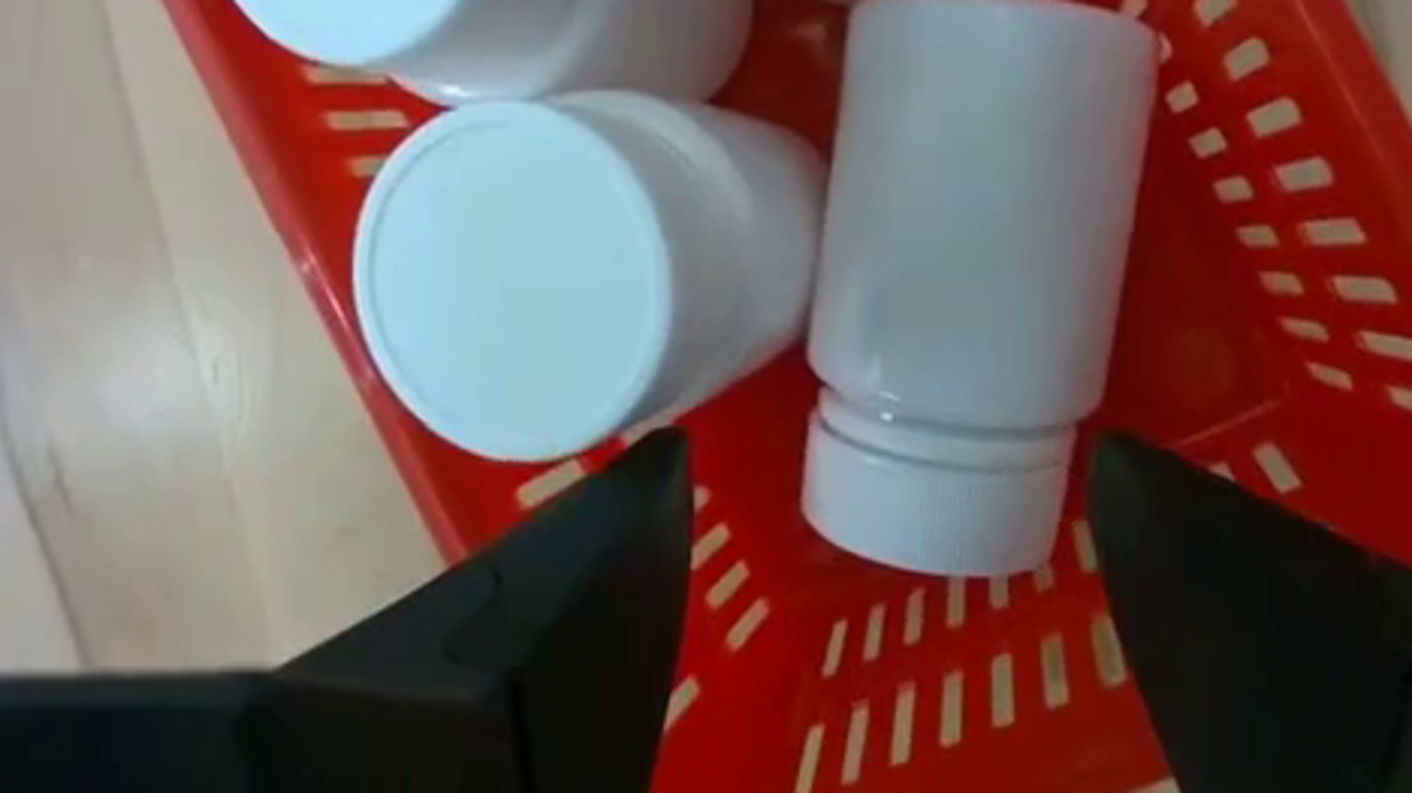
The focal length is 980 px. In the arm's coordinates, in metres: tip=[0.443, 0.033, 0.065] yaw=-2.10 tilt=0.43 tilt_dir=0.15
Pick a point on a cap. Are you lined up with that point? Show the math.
Cap: at (960, 505)
Going straight down, the gripper lands at: (915, 453)
Error right in the picture ≈ 0.006 m
Error up in the picture ≈ -0.007 m
Picture right, in the arm's axes = (cos(yaw), sin(yaw)) = (cos(-2.10), sin(-2.10)) = (-0.505, -0.863)
Picture up, in the arm's axes = (-sin(yaw), cos(yaw)) = (0.863, -0.505)
Move = error right · picture right + error up · picture up = 0.006 · (-0.505, -0.863) + (-0.007) · (0.863, -0.505) = (-0.009, -0.002) m
Target = tip + move = (0.443, 0.033) + (-0.009, -0.002) = (0.434, 0.031) m
Distance to move = √((-0.009)² + (-0.002)²) = 0.009 m
Lined up (within 0.02 m)? 0.009 < 0.02, so yes
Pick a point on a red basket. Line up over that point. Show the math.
Red basket: at (1335, 278)
Going straight down, the gripper lands at: (915, 453)
Error right in the picture ≈ 0.049 m
Error up in the picture ≈ 0.021 m
Picture right, in the arm's axes = (cos(yaw), sin(yaw)) = (cos(-2.10), sin(-2.10)) = (-0.505, -0.863)
Picture up, in the arm's axes = (-sin(yaw), cos(yaw)) = (0.863, -0.505)
Move = error right · picture right + error up · picture up = 0.049 · (-0.505, -0.863) + 0.021 · (0.863, -0.505) = (-0.007, -0.053) m
Target = tip + move = (0.443, 0.033) + (-0.007, -0.053) = (0.436, -0.020) m
Distance to move = √((-0.007)² + (-0.053)²) = 0.053 m
Already lined up (within 0.02 m)? 0.053 ≥ 0.02, so no
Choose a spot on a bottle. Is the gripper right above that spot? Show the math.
Bottle: at (994, 122)
Going straight down, the gripper lands at: (915, 453)
Error right in the picture ≈ 0.011 m
Error up in the picture ≈ 0.039 m
Picture right, in the arm's axes = (cos(yaw), sin(yaw)) = (cos(-2.10), sin(-2.10)) = (-0.505, -0.863)
Picture up, in the arm's axes = (-sin(yaw), cos(yaw)) = (0.863, -0.505)
Move = error right · picture right + error up · picture up = 0.011 · (-0.505, -0.863) + 0.039 · (0.863, -0.505) = (0.028, -0.029) m
Target = tip + move = (0.443, 0.033) + (0.028, -0.029) = (0.471, 0.004) m
Distance to move = √(0.028² + (-0.029)²) = 0.040 m
Lined up (within 0.02 m)? 0.040 ≥ 0.02, so no
